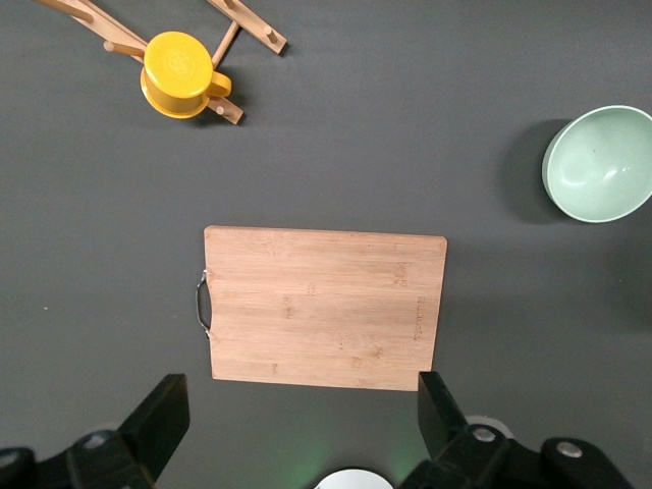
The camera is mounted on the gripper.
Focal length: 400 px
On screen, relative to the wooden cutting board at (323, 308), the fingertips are lower.
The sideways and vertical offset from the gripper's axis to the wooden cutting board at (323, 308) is 0.2 cm to the right and 5.8 cm down.
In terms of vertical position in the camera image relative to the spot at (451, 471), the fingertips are further up.
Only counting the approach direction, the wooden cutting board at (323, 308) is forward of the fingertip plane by 40.0 cm.
